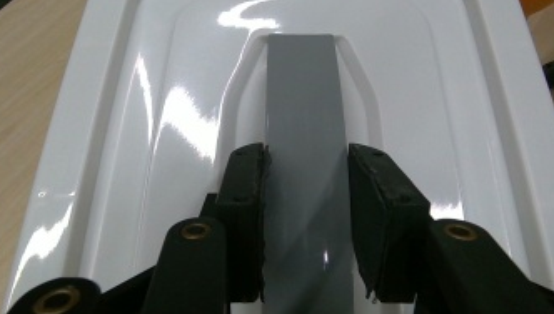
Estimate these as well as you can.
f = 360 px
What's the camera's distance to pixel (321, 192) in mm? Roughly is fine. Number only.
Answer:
102
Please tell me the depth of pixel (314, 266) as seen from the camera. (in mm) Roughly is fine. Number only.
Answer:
93
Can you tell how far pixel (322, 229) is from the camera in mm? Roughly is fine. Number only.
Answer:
97
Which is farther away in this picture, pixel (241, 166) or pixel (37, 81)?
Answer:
pixel (37, 81)
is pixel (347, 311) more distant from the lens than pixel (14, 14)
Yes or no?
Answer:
No.
